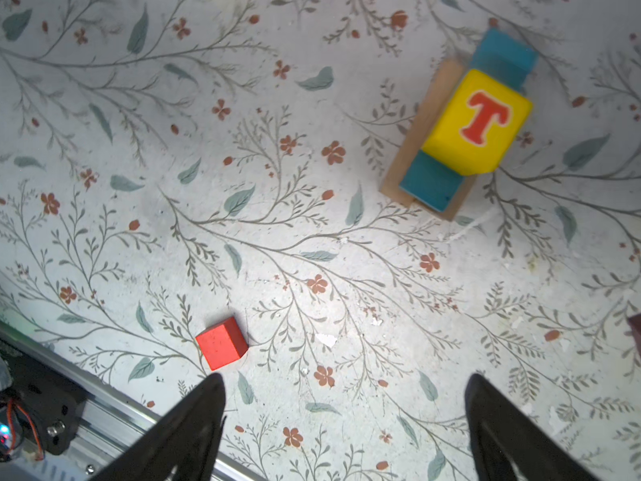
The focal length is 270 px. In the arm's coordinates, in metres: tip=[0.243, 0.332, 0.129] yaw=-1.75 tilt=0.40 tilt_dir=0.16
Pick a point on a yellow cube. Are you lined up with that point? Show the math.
Yellow cube: at (486, 112)
Spot straight below the gripper: (363, 289)
Gap right in the image: about 0.056 m
Gap up in the image: about 0.095 m
Image right, in the arm's axes = (cos(yaw), sin(yaw)) = (cos(-1.75), sin(-1.75)) = (-0.178, -0.984)
Image up, in the arm's axes = (-sin(yaw), cos(yaw)) = (0.984, -0.178)
Move = gap right * image right + gap up * image up = 0.056 * (-0.178, -0.984) + 0.095 * (0.984, -0.178) = (0.084, -0.072) m
New position = tip + move = (0.243, 0.332) + (0.084, -0.072) = (0.327, 0.260) m
Length of the move = sqrt(0.084^2 + (-0.072)^2) = 0.111 m
Lined up (within 0.02 m)? 0.111 >= 0.02, so no
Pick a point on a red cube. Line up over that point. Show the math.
Red cube: at (221, 341)
Spot straight below the gripper: (363, 289)
Gap right in the image: about -0.113 m
Gap up in the image: about -0.040 m
Image right, in the arm's axes = (cos(yaw), sin(yaw)) = (cos(-1.75), sin(-1.75)) = (-0.178, -0.984)
Image up, in the arm's axes = (-sin(yaw), cos(yaw)) = (0.984, -0.178)
Move = gap right * image right + gap up * image up = -0.113 * (-0.178, -0.984) + (-0.040) * (0.984, -0.178) = (-0.019, 0.118) m
New position = tip + move = (0.243, 0.332) + (-0.019, 0.118) = (0.224, 0.450) m
Length of the move = sqrt((-0.019)^2 + 0.118^2) = 0.120 m
Lined up before moving (within 0.02 m)? 0.120 >= 0.02, so no
